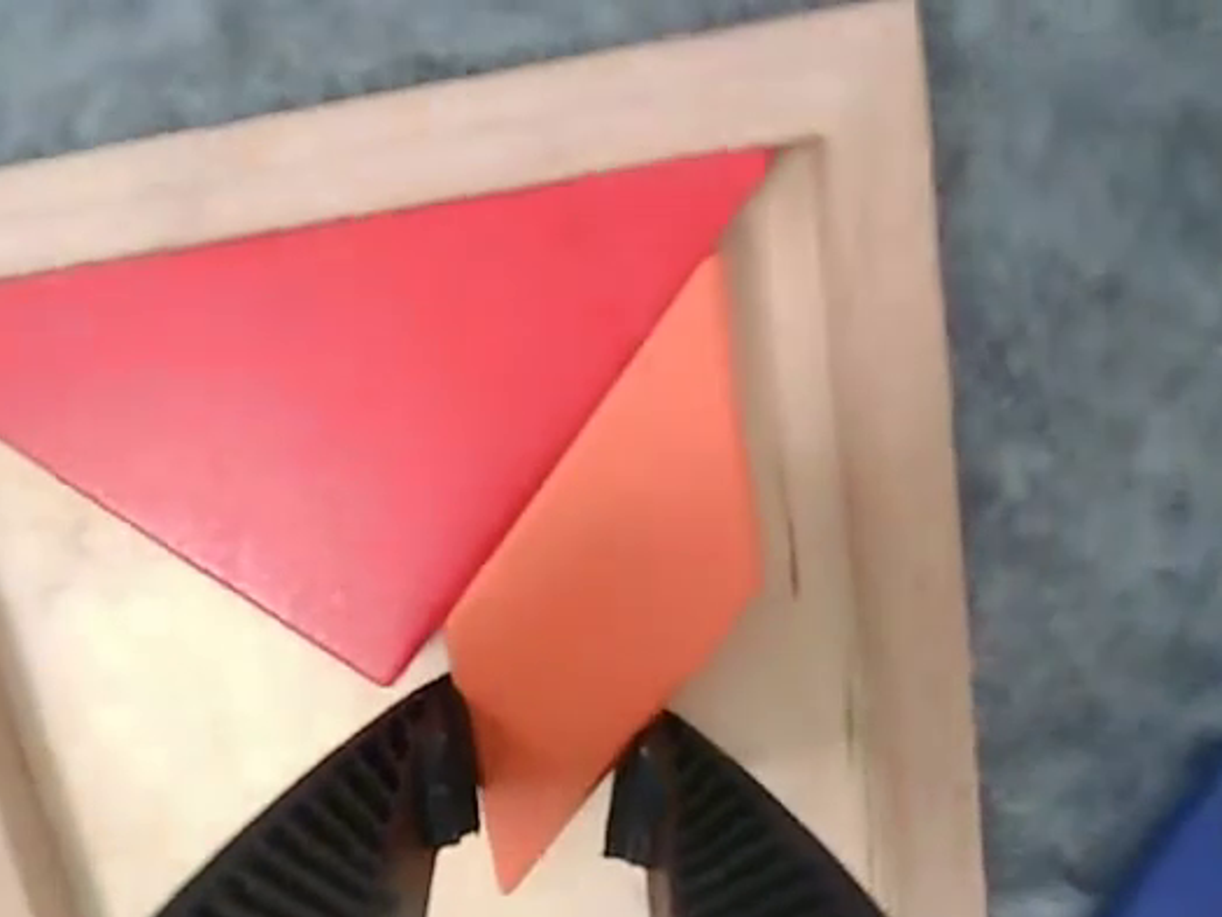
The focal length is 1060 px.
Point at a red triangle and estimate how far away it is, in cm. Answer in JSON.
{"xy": [327, 407], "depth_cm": 11.6}
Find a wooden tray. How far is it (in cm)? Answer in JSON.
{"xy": [94, 712], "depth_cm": 13.2}
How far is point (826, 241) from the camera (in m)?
0.110
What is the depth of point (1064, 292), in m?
0.112
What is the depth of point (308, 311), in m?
0.114
